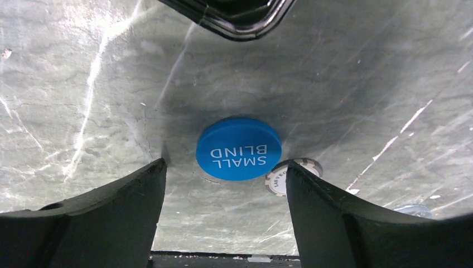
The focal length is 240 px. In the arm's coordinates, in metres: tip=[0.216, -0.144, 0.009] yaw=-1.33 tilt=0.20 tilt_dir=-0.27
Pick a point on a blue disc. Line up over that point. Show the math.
Blue disc: pixel (239, 148)
Where the gripper would land: (226, 163)
Error right in the image ~ 0.007 m
Error up in the image ~ 0.016 m
Image right, in the arm's axes = (cos(yaw), sin(yaw)) = (cos(-1.33), sin(-1.33)) = (0.238, -0.971)
Image up, in the arm's axes = (-sin(yaw), cos(yaw)) = (0.971, 0.238)
Move = error right * image right + error up * image up = 0.007 * (0.238, -0.971) + 0.016 * (0.971, 0.238) = (0.017, -0.003) m
Goal = tip + move = (0.216, -0.144) + (0.017, -0.003) = (0.233, -0.147) m
Length of the move = sqrt(0.017**2 + (-0.003)**2) = 0.017 m
Lined up already (within 0.02 m)? 0.017 < 0.02, so yes
